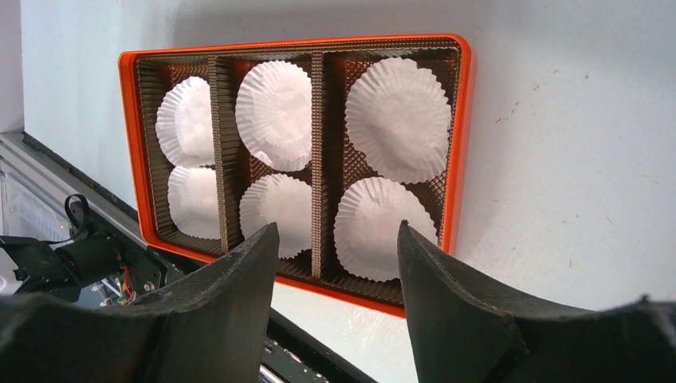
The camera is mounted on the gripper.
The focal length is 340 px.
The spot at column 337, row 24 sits 28.6 cm from the camera.
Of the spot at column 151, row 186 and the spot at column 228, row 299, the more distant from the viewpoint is the spot at column 151, row 186.
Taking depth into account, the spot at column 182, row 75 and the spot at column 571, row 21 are 34.6 cm apart.
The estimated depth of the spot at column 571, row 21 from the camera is 22.0 cm.
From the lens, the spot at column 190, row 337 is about 6.1 cm away.
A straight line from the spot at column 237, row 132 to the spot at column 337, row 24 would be 13.4 cm long.
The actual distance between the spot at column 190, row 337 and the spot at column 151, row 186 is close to 35.1 cm.
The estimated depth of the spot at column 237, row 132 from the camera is 33.0 cm.
